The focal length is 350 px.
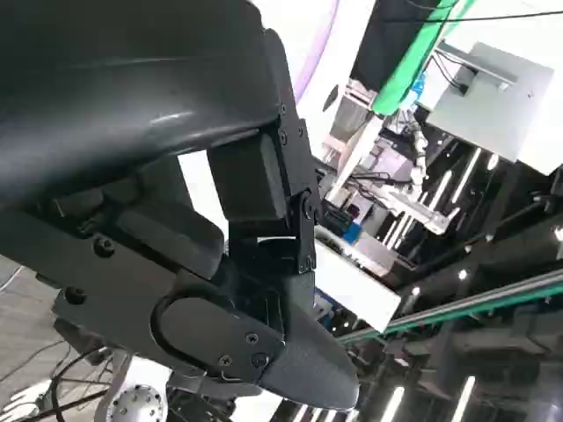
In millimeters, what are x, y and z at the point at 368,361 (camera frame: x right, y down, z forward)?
(1167, 2139, 4916)

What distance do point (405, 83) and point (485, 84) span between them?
606mm

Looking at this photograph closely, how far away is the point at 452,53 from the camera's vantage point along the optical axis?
4.134ft

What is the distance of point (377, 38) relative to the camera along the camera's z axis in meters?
0.818

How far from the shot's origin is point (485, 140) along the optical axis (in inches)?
47.35

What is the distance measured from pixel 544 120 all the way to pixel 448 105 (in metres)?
0.980

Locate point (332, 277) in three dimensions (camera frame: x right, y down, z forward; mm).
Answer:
(265, 371, 1973)

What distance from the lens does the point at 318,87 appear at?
0.563 metres

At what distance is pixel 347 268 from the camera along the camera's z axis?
1.967m

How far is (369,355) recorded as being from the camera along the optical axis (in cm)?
491.1

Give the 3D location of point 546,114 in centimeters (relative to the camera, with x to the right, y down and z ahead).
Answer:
(137.3, -51.8, 180.4)

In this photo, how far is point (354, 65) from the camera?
90.0 centimetres

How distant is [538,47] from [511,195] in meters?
2.550

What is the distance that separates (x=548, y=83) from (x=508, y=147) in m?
0.361

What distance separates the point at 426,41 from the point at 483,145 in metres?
0.571

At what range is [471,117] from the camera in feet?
4.043

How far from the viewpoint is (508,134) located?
3.984ft
